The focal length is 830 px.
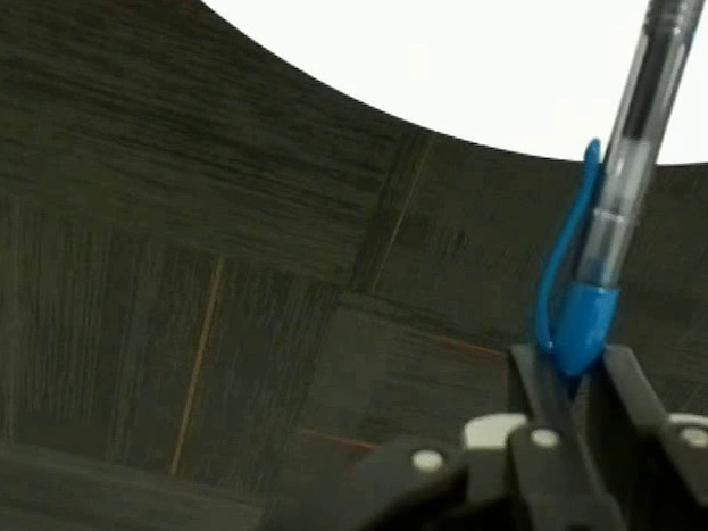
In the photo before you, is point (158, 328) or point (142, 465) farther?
point (142, 465)

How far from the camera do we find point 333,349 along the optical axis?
157.8 cm

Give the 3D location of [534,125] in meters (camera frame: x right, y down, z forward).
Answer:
(0.090, -0.069, 0.412)

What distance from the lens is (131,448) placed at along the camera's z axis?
1.813m

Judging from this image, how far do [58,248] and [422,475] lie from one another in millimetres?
1419

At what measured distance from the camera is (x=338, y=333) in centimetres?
155.0

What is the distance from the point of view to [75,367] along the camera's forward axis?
1.646 meters

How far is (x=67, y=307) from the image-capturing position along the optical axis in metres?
1.536

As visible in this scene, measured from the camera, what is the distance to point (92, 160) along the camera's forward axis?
1.321 m

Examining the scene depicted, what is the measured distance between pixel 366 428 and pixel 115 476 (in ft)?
1.954

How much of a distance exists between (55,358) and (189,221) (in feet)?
1.513

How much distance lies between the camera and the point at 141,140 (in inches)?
50.83

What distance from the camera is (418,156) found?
4.218 ft

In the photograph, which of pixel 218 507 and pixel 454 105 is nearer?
pixel 454 105

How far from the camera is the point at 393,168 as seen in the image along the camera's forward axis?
1.303 m

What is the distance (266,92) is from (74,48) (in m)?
0.264

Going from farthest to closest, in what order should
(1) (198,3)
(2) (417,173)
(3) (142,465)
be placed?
(3) (142,465)
(2) (417,173)
(1) (198,3)

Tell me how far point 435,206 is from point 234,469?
83.4 centimetres

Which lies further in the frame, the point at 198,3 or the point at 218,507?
the point at 218,507

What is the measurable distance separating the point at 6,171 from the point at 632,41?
1167 millimetres

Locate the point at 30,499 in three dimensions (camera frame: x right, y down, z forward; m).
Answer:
(-0.746, 0.544, 1.965)

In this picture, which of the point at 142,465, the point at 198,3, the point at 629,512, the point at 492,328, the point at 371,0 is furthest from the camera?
the point at 142,465

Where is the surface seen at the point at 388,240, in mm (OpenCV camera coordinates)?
(58, -41, 1397)
